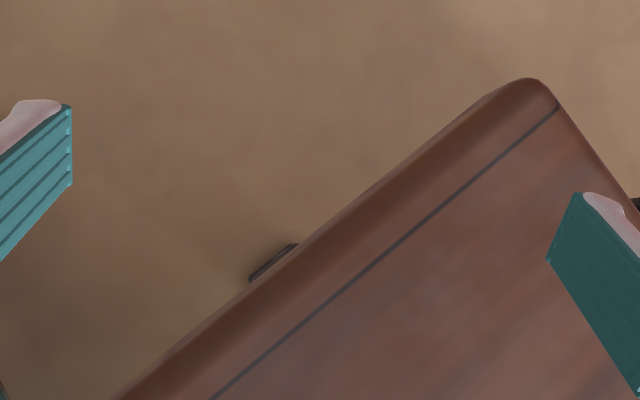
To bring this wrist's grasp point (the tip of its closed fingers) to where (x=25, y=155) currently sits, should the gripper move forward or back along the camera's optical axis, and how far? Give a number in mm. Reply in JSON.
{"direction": "back", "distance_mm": 37}

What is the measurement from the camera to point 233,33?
1.11 meters

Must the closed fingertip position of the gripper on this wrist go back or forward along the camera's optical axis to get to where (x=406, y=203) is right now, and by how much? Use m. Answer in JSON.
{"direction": "forward", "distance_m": 0.117}

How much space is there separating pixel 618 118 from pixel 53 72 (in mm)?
1140

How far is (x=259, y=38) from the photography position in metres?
1.12

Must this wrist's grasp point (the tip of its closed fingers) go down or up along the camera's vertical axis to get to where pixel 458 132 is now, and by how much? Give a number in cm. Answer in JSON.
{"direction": "up", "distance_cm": 3.1}

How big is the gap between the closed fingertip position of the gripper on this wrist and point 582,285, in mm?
77

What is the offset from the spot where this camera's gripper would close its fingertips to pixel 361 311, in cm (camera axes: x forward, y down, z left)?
(10.8, 5.8, -1.9)

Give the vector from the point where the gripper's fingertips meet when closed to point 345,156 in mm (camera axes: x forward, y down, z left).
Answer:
(963, -80, -48)

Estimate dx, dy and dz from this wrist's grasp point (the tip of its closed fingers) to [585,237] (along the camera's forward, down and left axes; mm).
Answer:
(-9, 15, -73)

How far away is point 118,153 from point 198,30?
10.78 inches

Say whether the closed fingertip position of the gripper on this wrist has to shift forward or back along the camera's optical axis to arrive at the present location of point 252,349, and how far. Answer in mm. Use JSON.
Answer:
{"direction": "forward", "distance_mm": 97}

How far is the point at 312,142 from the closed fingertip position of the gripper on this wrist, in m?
0.96

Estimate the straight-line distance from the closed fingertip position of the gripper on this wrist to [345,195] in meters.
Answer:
0.96

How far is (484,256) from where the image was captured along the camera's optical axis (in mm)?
295

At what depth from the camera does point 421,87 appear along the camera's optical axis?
1.18 meters

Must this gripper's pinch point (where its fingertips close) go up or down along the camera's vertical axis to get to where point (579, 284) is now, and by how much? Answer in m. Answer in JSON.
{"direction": "down", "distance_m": 0.028}

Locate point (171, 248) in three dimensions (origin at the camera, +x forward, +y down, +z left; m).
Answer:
(1.059, 0.088, 0.269)

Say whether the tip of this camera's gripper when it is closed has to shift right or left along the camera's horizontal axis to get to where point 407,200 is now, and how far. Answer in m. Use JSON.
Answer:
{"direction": "right", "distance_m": 0.042}

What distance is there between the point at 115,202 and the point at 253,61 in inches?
14.39
